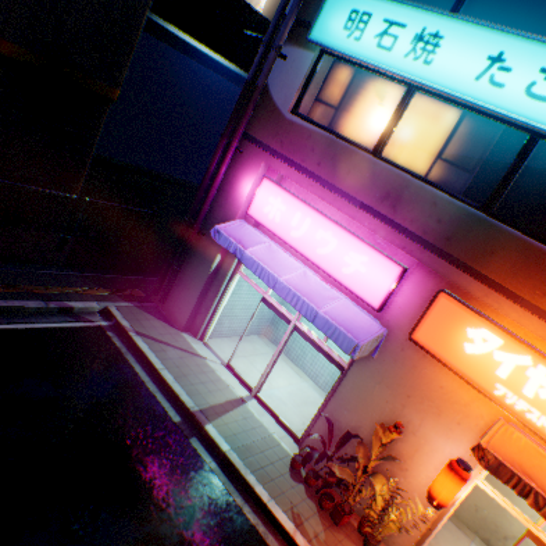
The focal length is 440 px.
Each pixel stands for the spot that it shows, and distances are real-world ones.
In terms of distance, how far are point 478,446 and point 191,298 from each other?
8.40m

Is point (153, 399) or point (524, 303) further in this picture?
point (153, 399)

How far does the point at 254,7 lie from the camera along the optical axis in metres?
15.4

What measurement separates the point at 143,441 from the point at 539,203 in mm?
8951

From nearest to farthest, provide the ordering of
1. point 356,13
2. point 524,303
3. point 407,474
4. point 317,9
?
point 524,303, point 407,474, point 356,13, point 317,9

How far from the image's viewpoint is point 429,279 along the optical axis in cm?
893

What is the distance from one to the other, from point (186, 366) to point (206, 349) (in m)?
1.26

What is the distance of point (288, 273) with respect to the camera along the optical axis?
10.6m

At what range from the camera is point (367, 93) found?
414 inches

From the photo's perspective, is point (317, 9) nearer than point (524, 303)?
No

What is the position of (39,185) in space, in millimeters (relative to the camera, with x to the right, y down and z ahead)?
(-6727, -2508, 13238)

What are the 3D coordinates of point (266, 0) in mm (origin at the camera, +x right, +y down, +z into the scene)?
(-215, -9216, 15402)

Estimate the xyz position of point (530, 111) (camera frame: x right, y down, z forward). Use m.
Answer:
(4.50, -2.81, 7.67)

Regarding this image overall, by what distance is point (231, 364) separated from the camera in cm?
1246

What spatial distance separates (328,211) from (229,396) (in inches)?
208

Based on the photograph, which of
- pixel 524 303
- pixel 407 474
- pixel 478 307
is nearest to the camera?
pixel 524 303

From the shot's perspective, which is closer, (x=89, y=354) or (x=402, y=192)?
(x=402, y=192)

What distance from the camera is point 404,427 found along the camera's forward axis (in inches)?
356

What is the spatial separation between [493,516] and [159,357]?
9.24m

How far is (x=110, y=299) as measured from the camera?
1290 cm

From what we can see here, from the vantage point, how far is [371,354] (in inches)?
379

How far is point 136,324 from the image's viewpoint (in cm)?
1235

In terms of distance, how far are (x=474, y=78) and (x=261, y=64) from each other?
5.42m
